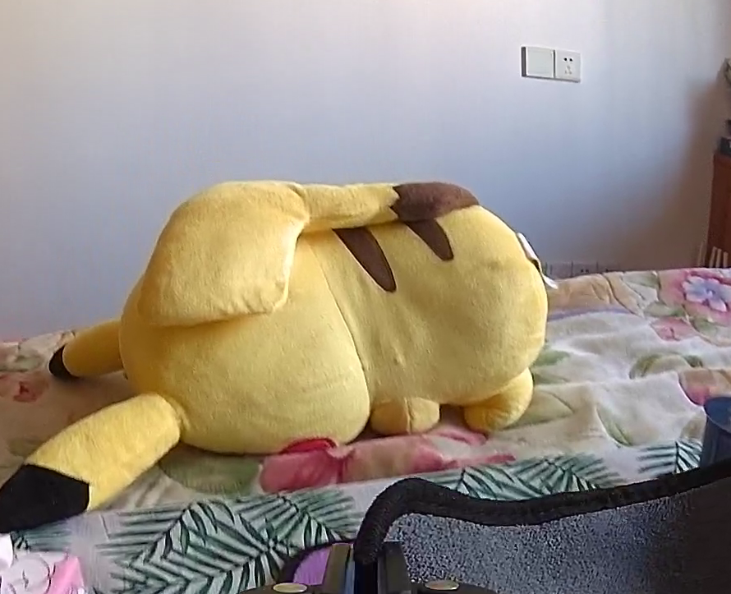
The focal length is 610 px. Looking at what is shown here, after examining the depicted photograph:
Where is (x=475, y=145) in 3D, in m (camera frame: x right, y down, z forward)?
(0.283, -0.404, 1.553)

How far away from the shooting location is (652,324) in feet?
2.604

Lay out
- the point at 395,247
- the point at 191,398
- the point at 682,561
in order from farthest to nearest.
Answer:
the point at 395,247 > the point at 191,398 > the point at 682,561

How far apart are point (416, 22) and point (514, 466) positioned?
129.9 cm

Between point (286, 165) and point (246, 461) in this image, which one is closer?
point (246, 461)

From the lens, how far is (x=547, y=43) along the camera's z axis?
1.501 m

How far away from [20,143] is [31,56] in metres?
0.227

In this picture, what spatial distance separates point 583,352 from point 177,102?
113.4 centimetres

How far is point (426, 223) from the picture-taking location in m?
0.549

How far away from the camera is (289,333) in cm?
48.5

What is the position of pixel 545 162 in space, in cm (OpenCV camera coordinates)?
(48.2, -37.9, 159.3)

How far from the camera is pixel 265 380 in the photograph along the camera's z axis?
47.2cm

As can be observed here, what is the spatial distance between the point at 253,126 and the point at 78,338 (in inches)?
37.50

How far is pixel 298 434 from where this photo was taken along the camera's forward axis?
0.487m

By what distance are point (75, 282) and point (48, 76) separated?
54.5 centimetres

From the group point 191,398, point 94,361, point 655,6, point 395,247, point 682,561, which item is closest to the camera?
point 682,561

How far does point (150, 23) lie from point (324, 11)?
41.8cm

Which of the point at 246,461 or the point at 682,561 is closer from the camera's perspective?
the point at 682,561

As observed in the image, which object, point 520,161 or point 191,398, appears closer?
point 191,398

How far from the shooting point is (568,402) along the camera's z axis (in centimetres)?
58.4

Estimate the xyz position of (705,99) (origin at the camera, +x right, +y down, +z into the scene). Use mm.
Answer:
(1018, -652, 1601)

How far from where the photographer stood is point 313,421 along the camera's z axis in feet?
1.608

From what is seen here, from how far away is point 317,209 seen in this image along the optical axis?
1.693 ft
